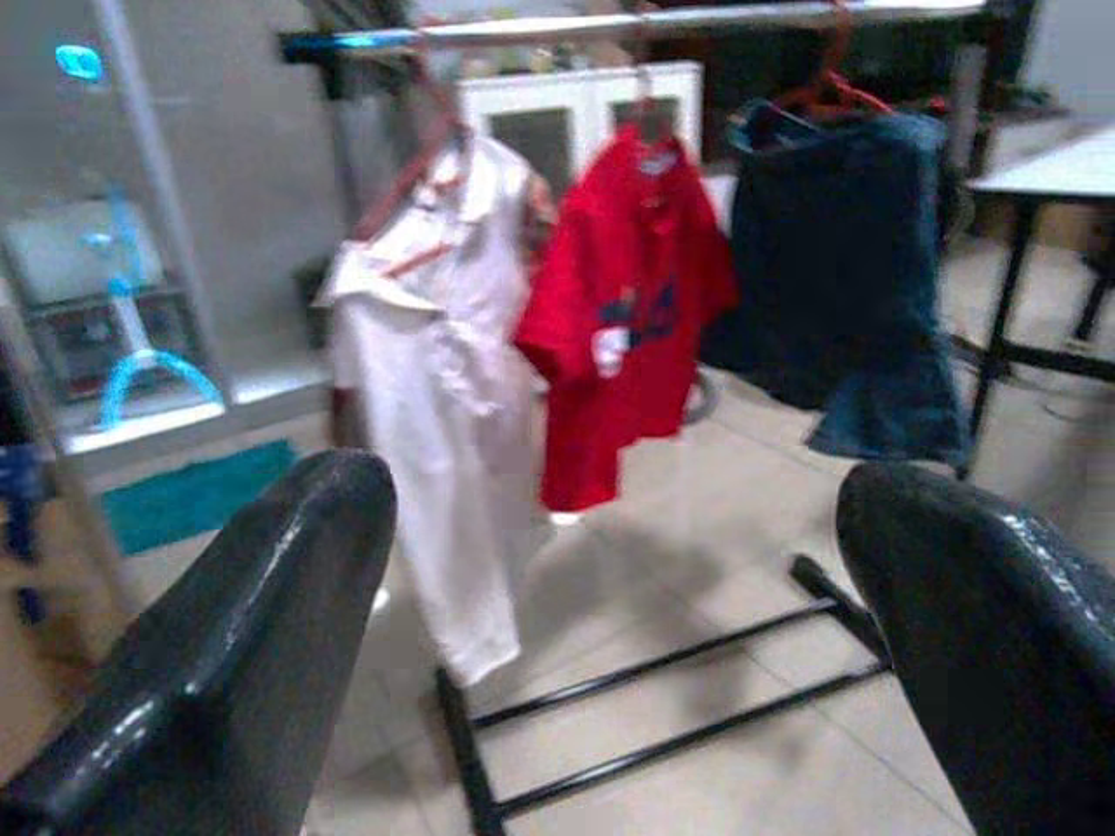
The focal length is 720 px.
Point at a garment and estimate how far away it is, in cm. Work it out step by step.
Pixel: (633, 277)
Endpoints: (550, 507), (685, 158)
Apparent size = sqrt((685 - 550)^2 + (507 - 158)^2) = 374 px
Physical size ≈ 42.5 cm
Distance = focal length * physical size / apparent size = 720 * 42.5 / 374 = 81.8 cm
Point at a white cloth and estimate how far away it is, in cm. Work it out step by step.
Pixel: (436, 370)
Endpoints: (422, 185), (436, 641)
Apparent size = sqrt((436 - 422)^2 + (641 - 185)^2) = 456 px
Physical size ≈ 46.2 cm
Distance = focal length * physical size / apparent size = 720 * 46.2 / 456 = 72.9 cm
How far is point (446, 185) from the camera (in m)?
0.670
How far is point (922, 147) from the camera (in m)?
0.656
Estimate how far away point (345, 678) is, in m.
0.089
